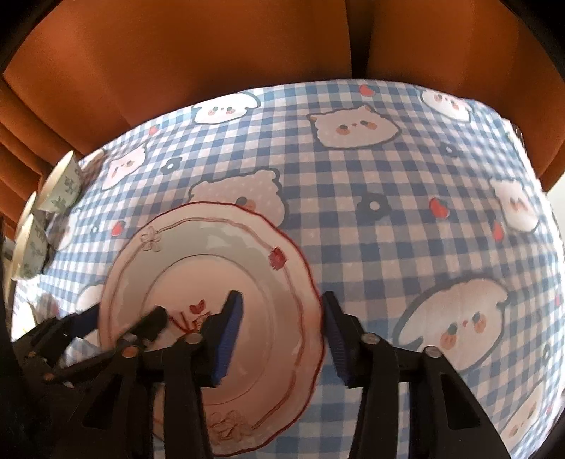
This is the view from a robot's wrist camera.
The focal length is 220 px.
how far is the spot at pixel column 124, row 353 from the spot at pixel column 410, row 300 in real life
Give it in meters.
0.169 meters
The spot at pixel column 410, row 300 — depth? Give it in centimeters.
13.0 centimeters
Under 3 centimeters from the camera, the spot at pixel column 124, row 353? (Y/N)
N
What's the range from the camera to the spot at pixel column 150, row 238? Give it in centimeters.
15.1 centimeters
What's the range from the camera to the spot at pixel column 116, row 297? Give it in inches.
5.4 inches
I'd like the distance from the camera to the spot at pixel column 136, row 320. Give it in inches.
5.5 inches
